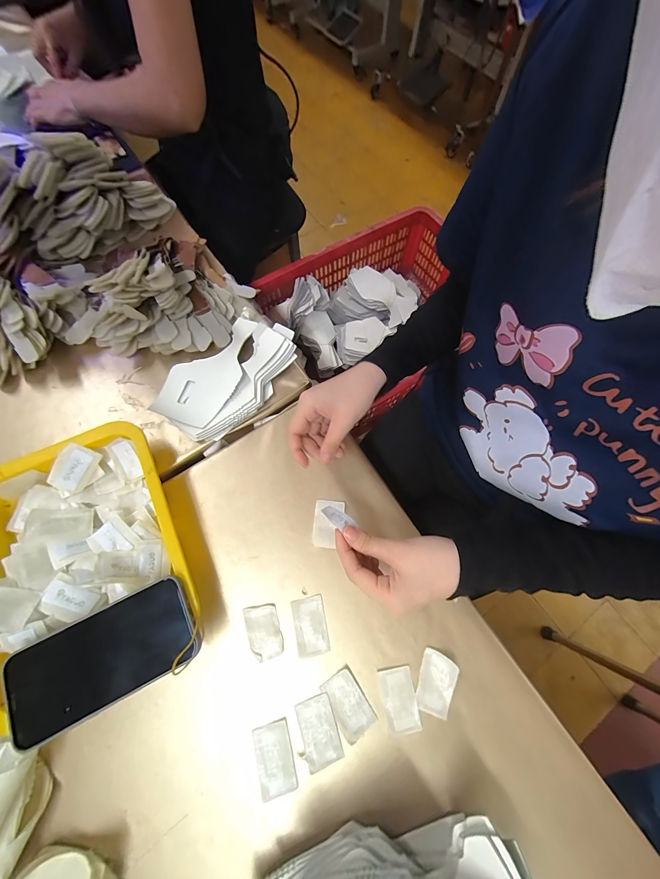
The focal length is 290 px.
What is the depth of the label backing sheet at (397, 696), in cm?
30.3
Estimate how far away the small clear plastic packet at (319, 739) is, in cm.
29.1
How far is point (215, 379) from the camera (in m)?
0.389
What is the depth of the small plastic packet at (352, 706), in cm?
29.6
